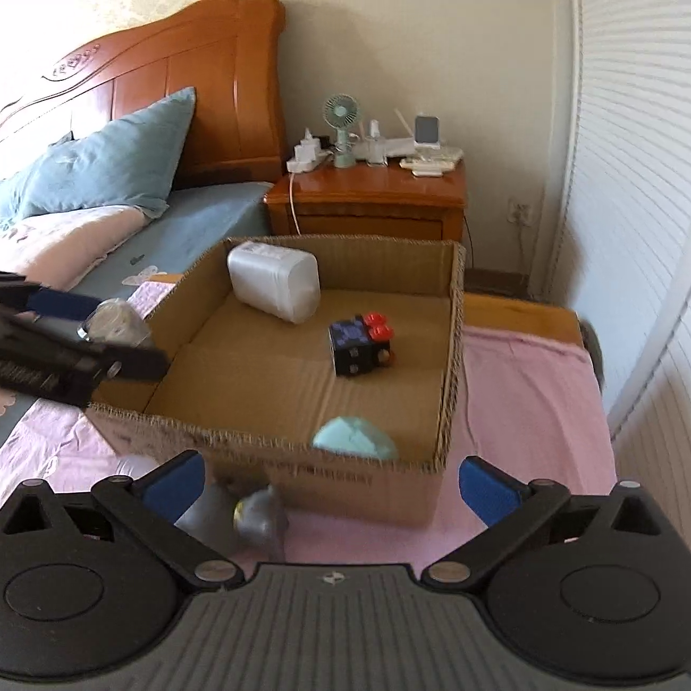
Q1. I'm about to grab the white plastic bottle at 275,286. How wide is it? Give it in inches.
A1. 3.6 in

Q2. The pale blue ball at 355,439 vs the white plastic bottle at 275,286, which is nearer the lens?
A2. The pale blue ball

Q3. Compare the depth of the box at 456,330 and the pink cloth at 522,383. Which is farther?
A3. The pink cloth

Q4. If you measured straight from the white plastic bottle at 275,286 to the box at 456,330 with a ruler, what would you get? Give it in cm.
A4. 17.2 cm

